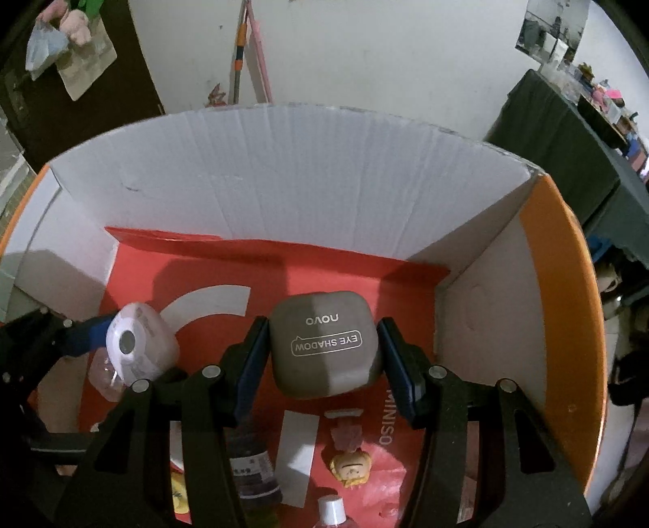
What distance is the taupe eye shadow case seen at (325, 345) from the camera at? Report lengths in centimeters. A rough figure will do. Roughly 10 centimeters.
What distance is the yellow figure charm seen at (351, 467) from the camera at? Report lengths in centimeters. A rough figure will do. Roughly 9 centimeters.
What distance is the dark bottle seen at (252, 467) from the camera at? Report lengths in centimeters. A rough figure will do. Roughly 9 centimeters.
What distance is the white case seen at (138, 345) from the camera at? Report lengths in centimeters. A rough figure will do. Roughly 10 centimeters.
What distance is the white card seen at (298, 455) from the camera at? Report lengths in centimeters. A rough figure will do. Roughly 11 centimeters.
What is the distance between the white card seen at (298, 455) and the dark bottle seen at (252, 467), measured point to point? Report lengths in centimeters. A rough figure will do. Roughly 3 centimeters.
